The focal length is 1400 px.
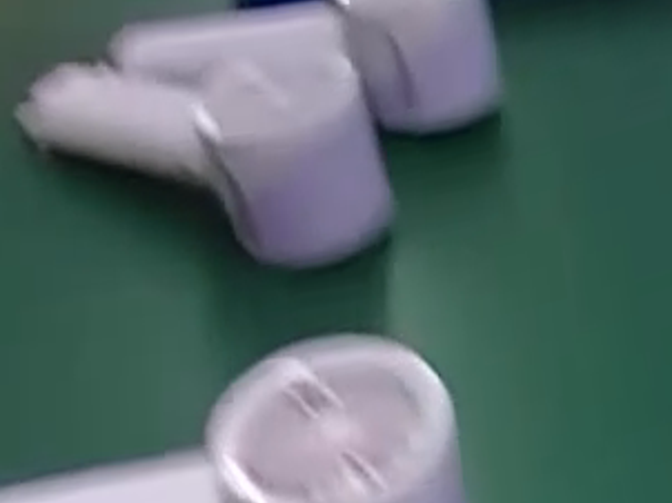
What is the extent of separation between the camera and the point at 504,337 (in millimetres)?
632

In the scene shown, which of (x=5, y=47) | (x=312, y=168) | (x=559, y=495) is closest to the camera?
(x=312, y=168)

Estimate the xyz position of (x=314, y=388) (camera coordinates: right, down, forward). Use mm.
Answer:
(-6, 38, 395)

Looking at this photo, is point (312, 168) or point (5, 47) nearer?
point (312, 168)

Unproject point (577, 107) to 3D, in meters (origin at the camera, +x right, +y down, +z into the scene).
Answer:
(0.114, -0.068, 0.651)

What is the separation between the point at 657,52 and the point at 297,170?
0.217 metres

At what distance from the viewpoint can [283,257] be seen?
54.5cm

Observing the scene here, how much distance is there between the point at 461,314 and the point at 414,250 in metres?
0.044

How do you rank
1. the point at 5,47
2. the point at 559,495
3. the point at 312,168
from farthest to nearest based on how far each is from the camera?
the point at 5,47
the point at 559,495
the point at 312,168

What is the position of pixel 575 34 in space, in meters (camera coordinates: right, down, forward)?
(0.113, -0.102, 0.651)

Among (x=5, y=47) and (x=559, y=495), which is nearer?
(x=559, y=495)

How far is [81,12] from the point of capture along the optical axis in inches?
51.84

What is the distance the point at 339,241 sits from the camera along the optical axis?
1.784 feet

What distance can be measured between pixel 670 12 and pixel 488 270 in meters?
0.153

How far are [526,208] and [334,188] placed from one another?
122 millimetres

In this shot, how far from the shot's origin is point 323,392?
1.292ft

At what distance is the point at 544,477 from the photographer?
25.91 inches

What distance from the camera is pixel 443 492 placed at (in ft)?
1.168

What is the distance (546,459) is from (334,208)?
0.193 m

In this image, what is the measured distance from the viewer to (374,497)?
1.163ft

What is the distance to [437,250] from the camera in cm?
60.1

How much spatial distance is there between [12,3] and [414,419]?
40.85 inches
